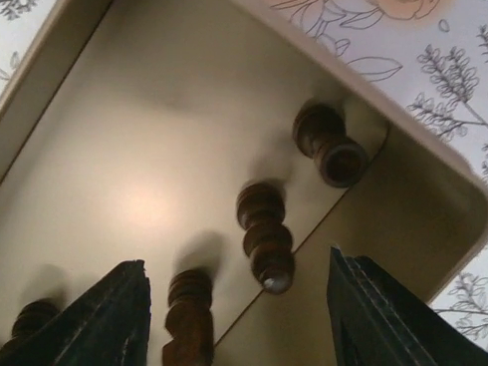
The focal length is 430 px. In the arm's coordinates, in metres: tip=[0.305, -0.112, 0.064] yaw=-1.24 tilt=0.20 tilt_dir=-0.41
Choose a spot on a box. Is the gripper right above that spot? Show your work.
Box: pixel (144, 127)
Spot straight below the gripper: (228, 184)
Offset right in the image ≈ -0.027 m
Offset up in the image ≈ 0.021 m
Image right, in the arm's axes = (cos(yaw), sin(yaw)) = (cos(-1.24), sin(-1.24)) = (0.325, -0.946)
Image up, in the arm's axes = (-sin(yaw), cos(yaw)) = (0.946, 0.325)
Move = offset right × image right + offset up × image up = -0.027 × (0.325, -0.946) + 0.021 × (0.946, 0.325) = (0.011, 0.032) m
Target = tip + move = (0.305, -0.112) + (0.011, 0.032) = (0.316, -0.080) m
Length of the move = √(0.011² + 0.032²) = 0.034 m
Lined up (within 0.02 m)? 0.034 ≥ 0.02, so no
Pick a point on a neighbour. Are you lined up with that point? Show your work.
Neighbour: pixel (264, 236)
Spot straight below the gripper: (228, 184)
Offset right in the image ≈ 0.009 m
Offset up in the image ≈ -0.007 m
Image right, in the arm's axes = (cos(yaw), sin(yaw)) = (cos(-1.24), sin(-1.24)) = (0.325, -0.946)
Image up, in the arm's axes = (-sin(yaw), cos(yaw)) = (0.946, 0.325)
Move = offset right × image right + offset up × image up = 0.009 × (0.325, -0.946) + (-0.007) × (0.946, 0.325) = (-0.004, -0.011) m
Target = tip + move = (0.305, -0.112) + (-0.004, -0.011) = (0.301, -0.123) m
Length of the move = √((-0.004)² + (-0.011)²) = 0.012 m
Lined up (within 0.02 m)? 0.012 < 0.02, so yes
